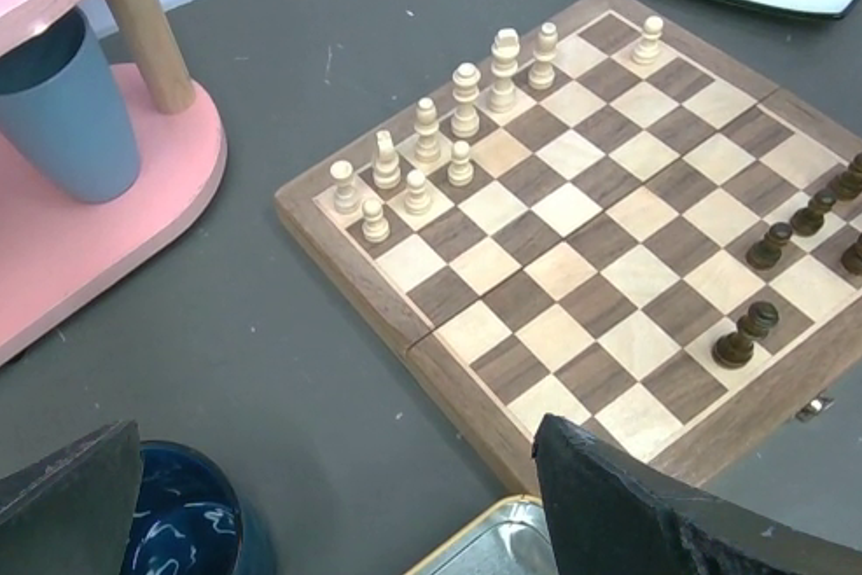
In which horizontal direction in the image should the gripper be moved to line up with the checked wooden chessboard located at [569, 285]?
right
Is the claw currently positioned left of the small dark brown wooden chessman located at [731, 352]? True or false?
true
Will moving the gripper forward by 82 mm undershoot the small dark brown wooden chessman at the fingertips? True or false?
true
